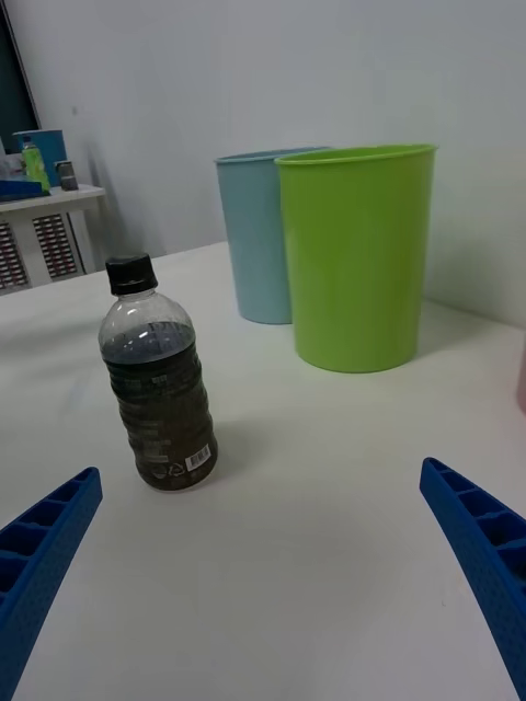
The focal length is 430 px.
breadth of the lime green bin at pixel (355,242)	14 centimetres
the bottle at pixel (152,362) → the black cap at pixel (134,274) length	6 centimetres
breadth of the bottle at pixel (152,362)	6 centimetres
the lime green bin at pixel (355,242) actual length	26 centimetres
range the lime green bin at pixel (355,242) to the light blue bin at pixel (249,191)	19 centimetres
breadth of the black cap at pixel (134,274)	3 centimetres
